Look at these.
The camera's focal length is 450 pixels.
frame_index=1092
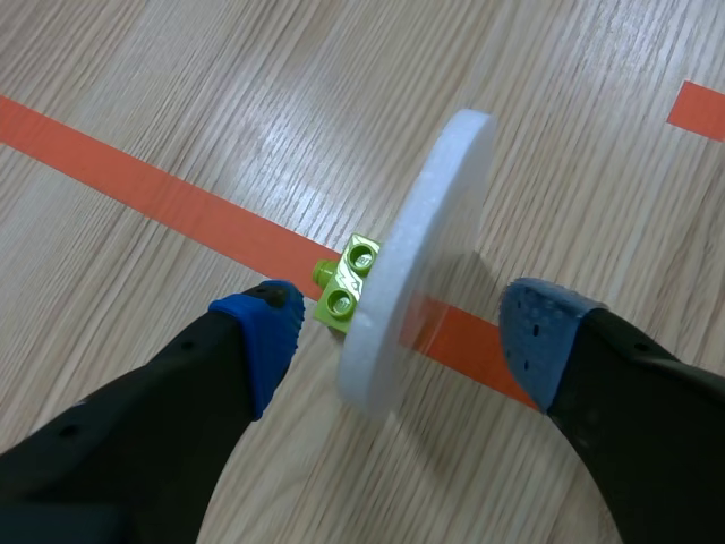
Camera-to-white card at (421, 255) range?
80 mm

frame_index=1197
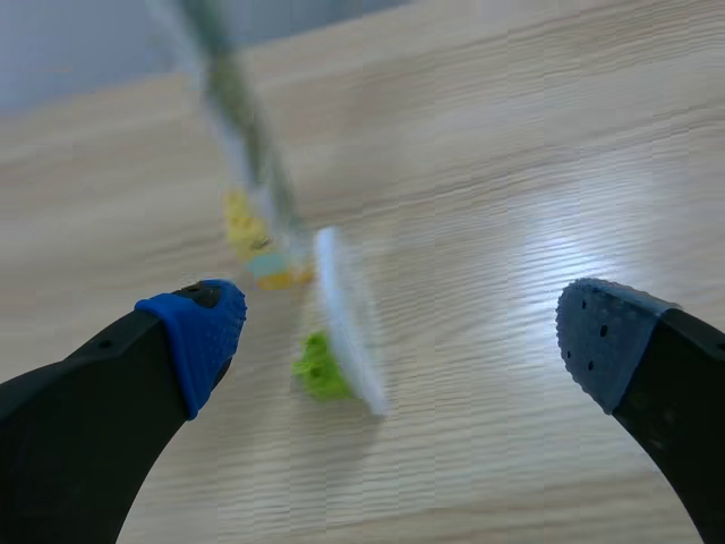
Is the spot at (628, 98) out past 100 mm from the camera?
yes

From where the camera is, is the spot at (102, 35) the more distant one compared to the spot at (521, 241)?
yes

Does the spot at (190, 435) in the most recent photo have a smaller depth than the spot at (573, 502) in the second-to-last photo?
no

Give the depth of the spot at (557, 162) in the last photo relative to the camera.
289 mm

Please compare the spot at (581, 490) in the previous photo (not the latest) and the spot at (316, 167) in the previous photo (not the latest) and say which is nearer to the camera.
the spot at (581, 490) in the previous photo (not the latest)

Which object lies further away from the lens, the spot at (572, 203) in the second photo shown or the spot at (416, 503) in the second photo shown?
the spot at (572, 203) in the second photo shown

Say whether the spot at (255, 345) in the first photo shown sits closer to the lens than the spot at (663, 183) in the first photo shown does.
yes

